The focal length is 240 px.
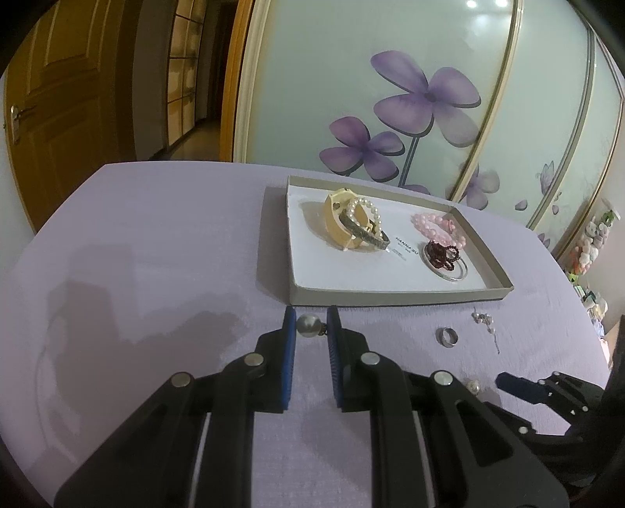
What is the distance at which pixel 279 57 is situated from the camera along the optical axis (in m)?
0.480

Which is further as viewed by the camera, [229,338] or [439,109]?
[439,109]

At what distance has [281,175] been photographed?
36.9cm

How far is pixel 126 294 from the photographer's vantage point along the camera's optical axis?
165 millimetres

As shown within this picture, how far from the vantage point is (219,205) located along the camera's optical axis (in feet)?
0.925

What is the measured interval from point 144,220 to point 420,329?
325mm

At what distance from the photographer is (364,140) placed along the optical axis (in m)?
0.678

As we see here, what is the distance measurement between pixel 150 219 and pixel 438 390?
30.7 centimetres

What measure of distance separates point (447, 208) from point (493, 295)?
18.7cm

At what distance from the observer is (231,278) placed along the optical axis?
8.08 inches

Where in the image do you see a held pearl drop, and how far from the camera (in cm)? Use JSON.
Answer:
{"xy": [309, 325], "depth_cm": 12.6}

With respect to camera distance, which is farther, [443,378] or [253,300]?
[253,300]

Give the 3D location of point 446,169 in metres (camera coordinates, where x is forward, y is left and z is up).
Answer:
(0.754, -0.503, 0.320)

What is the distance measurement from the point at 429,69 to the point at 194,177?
71.9 cm

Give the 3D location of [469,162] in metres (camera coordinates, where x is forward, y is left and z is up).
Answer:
(0.723, -0.603, 0.353)

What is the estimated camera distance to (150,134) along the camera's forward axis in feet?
5.291

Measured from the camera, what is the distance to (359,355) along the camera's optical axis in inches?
3.23
